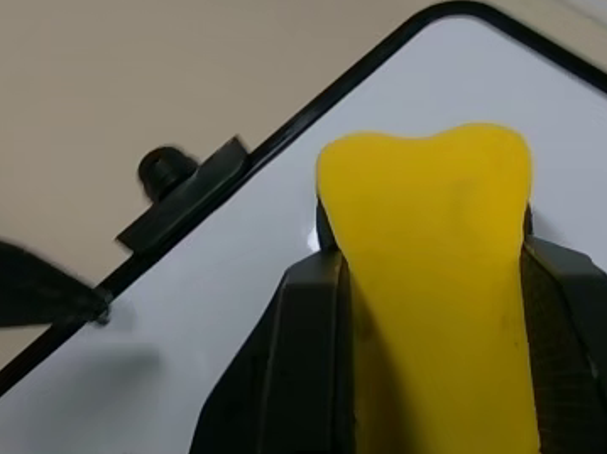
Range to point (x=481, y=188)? ~10.1 cm
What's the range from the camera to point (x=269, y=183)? ~13.4 cm
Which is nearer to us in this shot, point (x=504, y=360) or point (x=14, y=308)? Point (x=504, y=360)
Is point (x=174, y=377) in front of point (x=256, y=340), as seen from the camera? No
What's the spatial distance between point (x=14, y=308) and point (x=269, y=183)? ~5.0 cm
